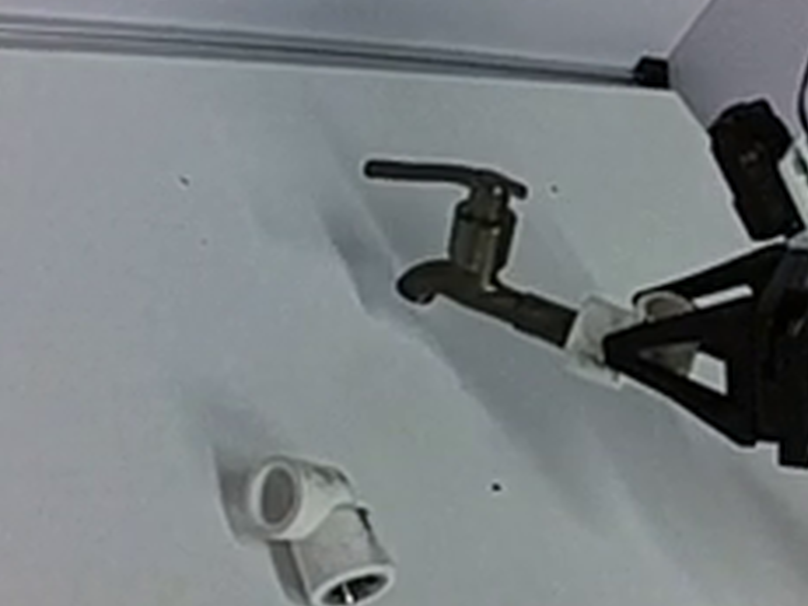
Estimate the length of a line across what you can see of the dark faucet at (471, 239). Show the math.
True span ≈ 6.5 cm
Opposite edges: (453, 300), (492, 172)
Apparent span = √((492 − 453)² + (300 − 172)²) = 134 px
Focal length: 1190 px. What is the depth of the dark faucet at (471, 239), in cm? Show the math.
Depth = focal length × true span / apparent span = 1190 × 6.5 / 134 = 57.7 cm
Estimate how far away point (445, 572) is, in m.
0.512
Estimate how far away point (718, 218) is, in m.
0.864
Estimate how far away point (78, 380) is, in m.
0.480
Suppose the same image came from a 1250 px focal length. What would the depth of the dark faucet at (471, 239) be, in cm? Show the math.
Depth = focal length × true span / apparent span = 1250 × 6.5 / 134 = 60.6 cm
